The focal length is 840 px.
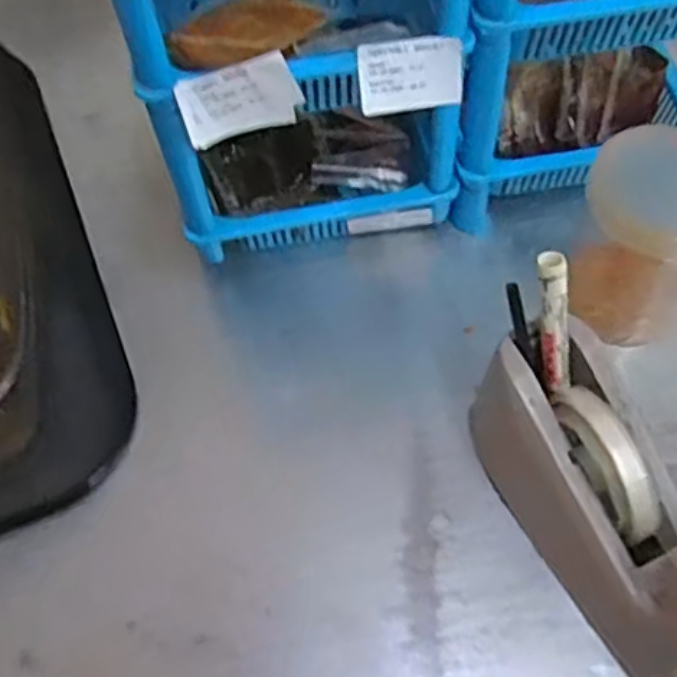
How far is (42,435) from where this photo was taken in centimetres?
57.4

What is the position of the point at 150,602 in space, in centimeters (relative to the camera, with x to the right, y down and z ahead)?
(-11.1, 15.7, 52.2)

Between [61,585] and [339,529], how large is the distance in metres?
0.170

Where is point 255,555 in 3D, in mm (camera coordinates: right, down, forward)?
(-50, 133, 537)

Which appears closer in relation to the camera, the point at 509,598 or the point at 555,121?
the point at 509,598

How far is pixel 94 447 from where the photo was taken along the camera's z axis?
1.882ft

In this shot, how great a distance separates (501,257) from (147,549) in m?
0.319

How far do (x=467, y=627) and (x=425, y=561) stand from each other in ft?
0.146

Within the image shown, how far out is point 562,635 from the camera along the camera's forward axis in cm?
49.9

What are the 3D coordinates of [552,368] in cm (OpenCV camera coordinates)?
(12.4, 1.6, 48.2)

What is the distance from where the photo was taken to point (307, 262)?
0.650m

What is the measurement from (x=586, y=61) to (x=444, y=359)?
0.835 feet

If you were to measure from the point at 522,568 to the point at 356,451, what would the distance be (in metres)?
0.127

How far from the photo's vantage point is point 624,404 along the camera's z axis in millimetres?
471

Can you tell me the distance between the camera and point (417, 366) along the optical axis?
0.587 meters

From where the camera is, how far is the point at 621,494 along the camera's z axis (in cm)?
43.7

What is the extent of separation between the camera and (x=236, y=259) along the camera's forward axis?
66.2 centimetres

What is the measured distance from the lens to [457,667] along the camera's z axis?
1.624 ft

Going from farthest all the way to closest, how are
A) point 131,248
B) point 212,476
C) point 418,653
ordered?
point 131,248 > point 212,476 > point 418,653

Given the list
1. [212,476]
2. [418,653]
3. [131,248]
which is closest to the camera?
[418,653]

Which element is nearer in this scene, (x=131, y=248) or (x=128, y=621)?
(x=128, y=621)

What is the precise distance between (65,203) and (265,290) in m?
0.172
